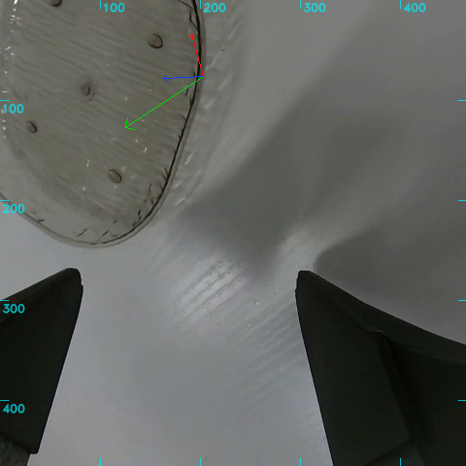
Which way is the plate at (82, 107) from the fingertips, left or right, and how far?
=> Left: 5.6 centimetres
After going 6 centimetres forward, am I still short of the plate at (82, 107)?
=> Yes
